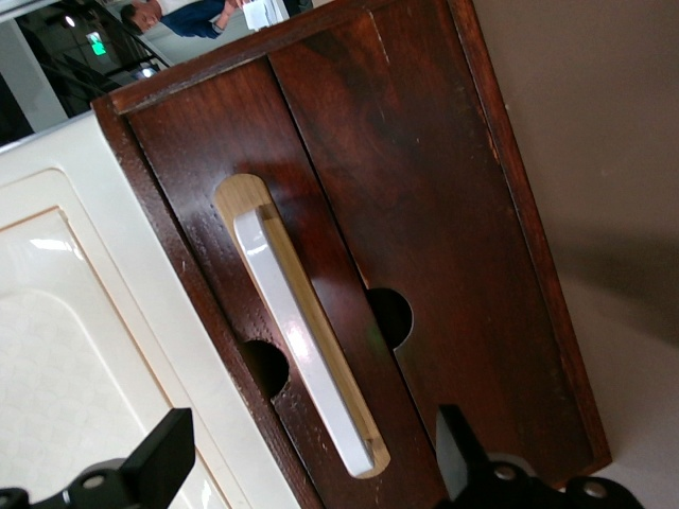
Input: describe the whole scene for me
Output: A dark reddish-brown wooden cabinet sits tilted in the view, with a white handle on a light wood backing attached to its front. A glossy white panelled surface is on the left and a plain brownish surface is on the right. Black gripper fingers show at the bottom edge, and part of a person is visible at the top.
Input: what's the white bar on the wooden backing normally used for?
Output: It's a handle, used for pulling the drawer or door open.
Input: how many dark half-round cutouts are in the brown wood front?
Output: Two cutouts.
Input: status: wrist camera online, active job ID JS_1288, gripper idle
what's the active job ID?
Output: The active job ID is JS_1288.
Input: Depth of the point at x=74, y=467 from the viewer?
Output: 25.3 centimeters
